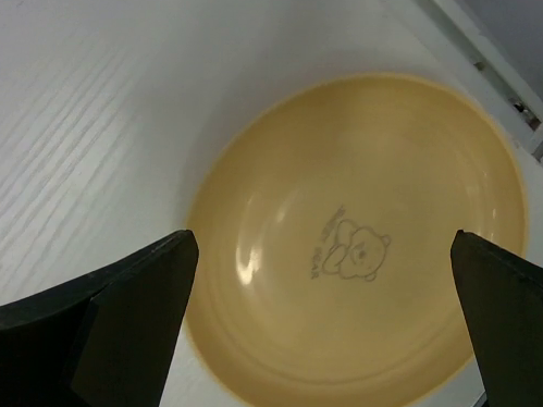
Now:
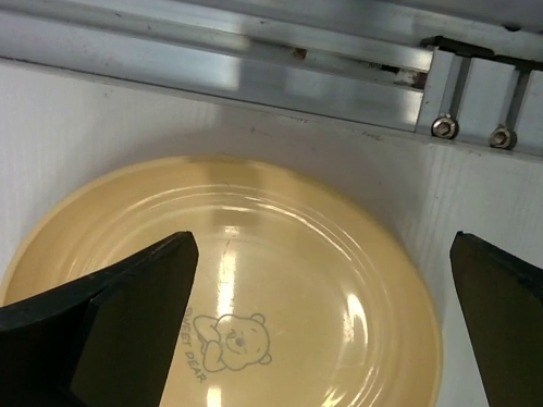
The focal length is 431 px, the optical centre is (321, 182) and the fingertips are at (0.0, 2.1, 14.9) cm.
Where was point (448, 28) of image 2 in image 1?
out of view
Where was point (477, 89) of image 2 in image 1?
out of view
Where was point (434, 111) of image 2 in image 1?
[534, 147]
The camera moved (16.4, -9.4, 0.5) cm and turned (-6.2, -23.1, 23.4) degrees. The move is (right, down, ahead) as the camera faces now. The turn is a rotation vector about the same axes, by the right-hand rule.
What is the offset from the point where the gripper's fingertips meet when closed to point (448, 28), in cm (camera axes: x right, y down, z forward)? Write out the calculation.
Same point in image 1: out of view, so can't triangulate
Depth ≈ 20.1 cm
Right of the camera = (x - centre x) * depth / focal length = (448 - 321) * 20.1 / 431 = 5.9 cm
Down from the camera = (y - centre y) * depth / focal length = (28 - 182) * 20.1 / 431 = -7.2 cm
Offset = (right, down, depth) - fingertips = (5.9, -7.2, 20.1) - (0.0, 2.1, 14.9) = (5.9, -9.3, 5.2) cm
Between the fingers? no
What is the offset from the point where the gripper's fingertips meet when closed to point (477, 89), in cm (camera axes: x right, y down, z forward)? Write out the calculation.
Same point in image 1: out of view, so can't triangulate
Depth ≈ 20.3 cm
Right of the camera = (x - centre x) * depth / focal length = (477 - 321) * 20.3 / 431 = 7.3 cm
Down from the camera = (y - centre y) * depth / focal length = (89 - 182) * 20.3 / 431 = -4.4 cm
Offset = (right, down, depth) - fingertips = (7.3, -4.4, 20.3) - (0.0, 2.1, 14.9) = (7.3, -6.5, 5.4) cm
Between the fingers? no
